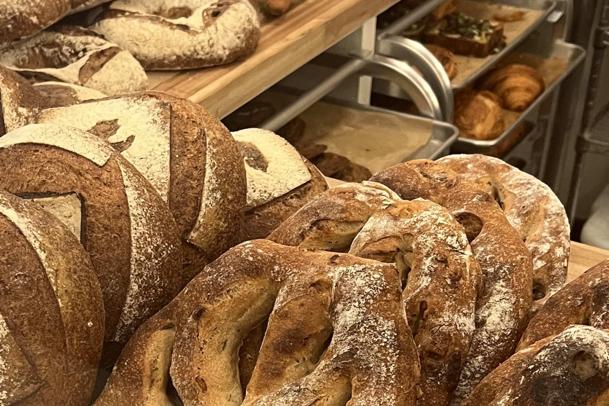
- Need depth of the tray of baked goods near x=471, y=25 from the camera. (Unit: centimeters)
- Its depth is about 250 cm.
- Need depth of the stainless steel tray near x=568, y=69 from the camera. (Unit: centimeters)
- Its depth is about 239 cm.
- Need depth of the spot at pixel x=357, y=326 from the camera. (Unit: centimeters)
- Its depth is about 124 cm.
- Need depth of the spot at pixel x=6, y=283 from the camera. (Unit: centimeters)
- Its depth is about 128 cm.
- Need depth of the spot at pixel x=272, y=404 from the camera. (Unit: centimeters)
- Its depth is about 124 cm.
